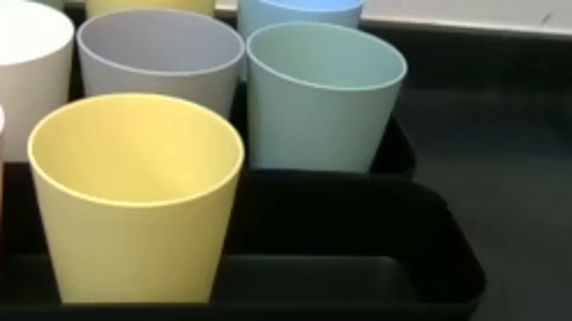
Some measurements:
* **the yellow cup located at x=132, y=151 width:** 6 centimeters
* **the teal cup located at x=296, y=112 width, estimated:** 7 centimeters
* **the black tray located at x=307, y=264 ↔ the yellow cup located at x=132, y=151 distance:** 10 centimeters
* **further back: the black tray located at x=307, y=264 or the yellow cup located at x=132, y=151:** The black tray
